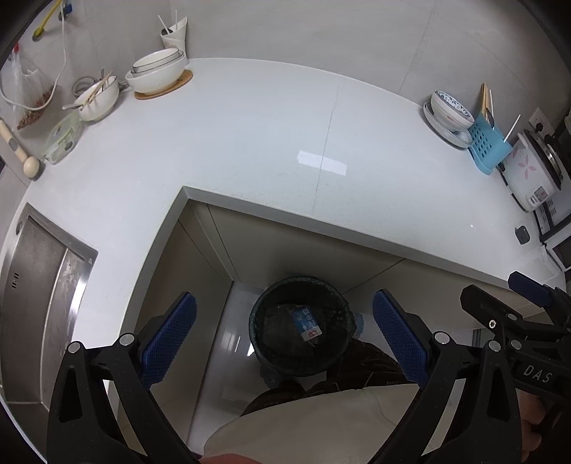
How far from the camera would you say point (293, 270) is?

631 millimeters

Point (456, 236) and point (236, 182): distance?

422 millimeters

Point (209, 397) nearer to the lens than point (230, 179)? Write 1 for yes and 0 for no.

0

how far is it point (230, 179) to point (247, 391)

1069 millimeters

